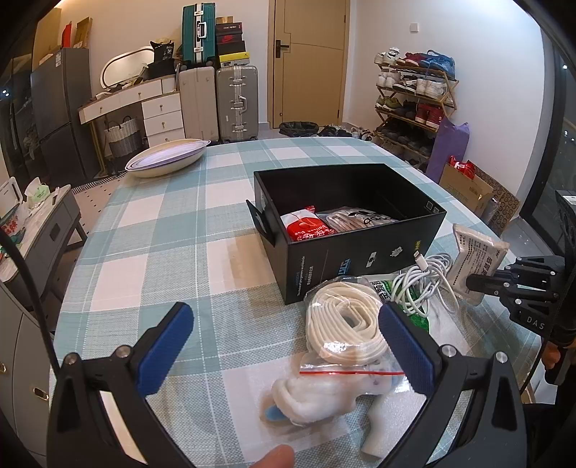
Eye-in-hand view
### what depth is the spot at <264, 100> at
2038 millimeters

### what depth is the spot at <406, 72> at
1141 millimeters

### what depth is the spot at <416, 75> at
1064 millimeters

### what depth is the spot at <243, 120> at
1682 millimeters

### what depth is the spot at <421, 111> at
1142 millimeters

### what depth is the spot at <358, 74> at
1885 millimeters

